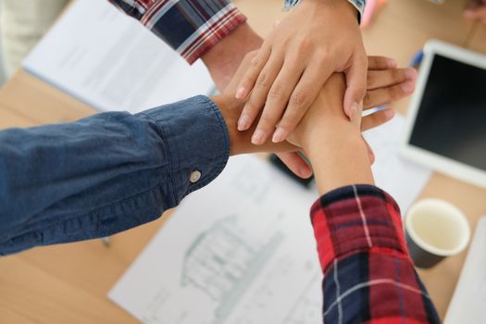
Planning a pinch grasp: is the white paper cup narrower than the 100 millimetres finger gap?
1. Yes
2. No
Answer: 1.
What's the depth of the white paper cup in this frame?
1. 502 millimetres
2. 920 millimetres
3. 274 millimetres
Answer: 2.
